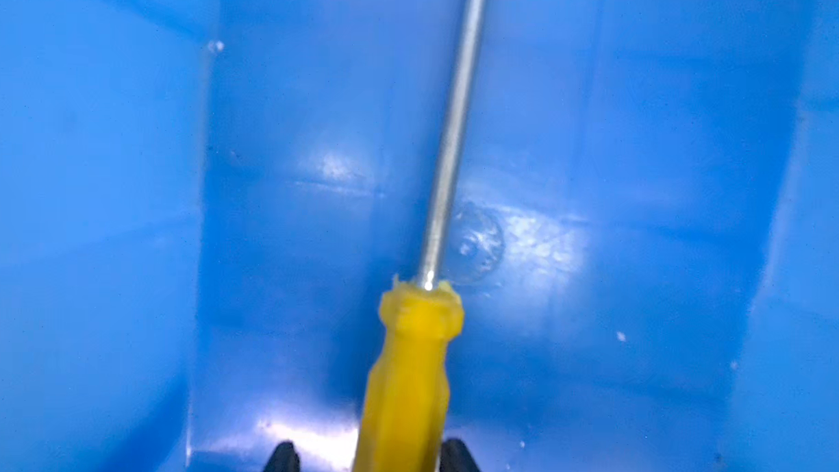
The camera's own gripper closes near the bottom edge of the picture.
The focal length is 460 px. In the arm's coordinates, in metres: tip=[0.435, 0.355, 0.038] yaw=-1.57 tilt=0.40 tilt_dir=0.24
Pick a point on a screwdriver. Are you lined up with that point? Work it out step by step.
Screwdriver: pixel (405, 409)
Spot straight below the gripper: (355, 416)
Gap right in the image: about 0.011 m
Gap up in the image: about 0.014 m
Image right, in the arm's axes = (cos(yaw), sin(yaw)) = (cos(-1.57), sin(-1.57)) = (0.001, -1.000)
Image up, in the arm's axes = (-sin(yaw), cos(yaw)) = (1.000, 0.001)
Move = gap right * image right + gap up * image up = 0.011 * (0.001, -1.000) + 0.014 * (1.000, 0.001) = (0.014, -0.011) m
New position = tip + move = (0.435, 0.355) + (0.014, -0.011) = (0.449, 0.344) m
Length of the move = sqrt(0.014^2 + (-0.011)^2) = 0.018 m
Lined up (within 0.02 m)? 0.018 < 0.02, so yes
